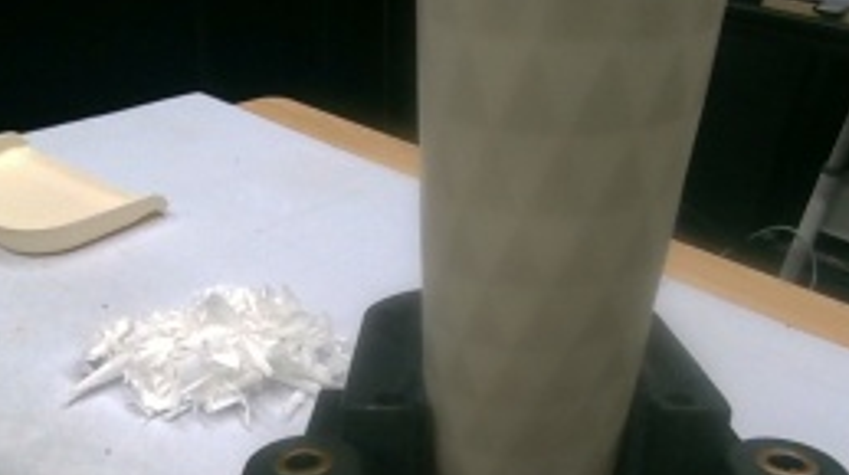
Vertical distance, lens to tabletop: 9.0 inches
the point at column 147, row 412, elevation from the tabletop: 0.0 inches
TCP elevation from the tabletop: 6.4 inches
